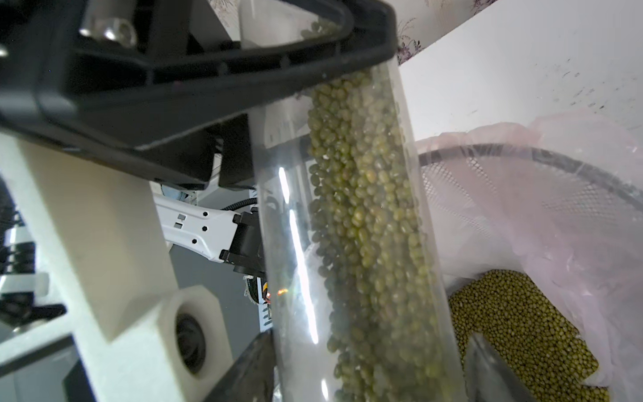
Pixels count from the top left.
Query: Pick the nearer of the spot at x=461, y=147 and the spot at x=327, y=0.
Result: the spot at x=327, y=0
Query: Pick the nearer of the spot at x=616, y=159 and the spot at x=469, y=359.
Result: the spot at x=469, y=359
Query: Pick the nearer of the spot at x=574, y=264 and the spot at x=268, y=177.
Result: the spot at x=268, y=177
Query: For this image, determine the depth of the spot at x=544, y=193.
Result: about 0.158 metres
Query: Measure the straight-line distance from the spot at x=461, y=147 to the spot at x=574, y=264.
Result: about 0.109 metres
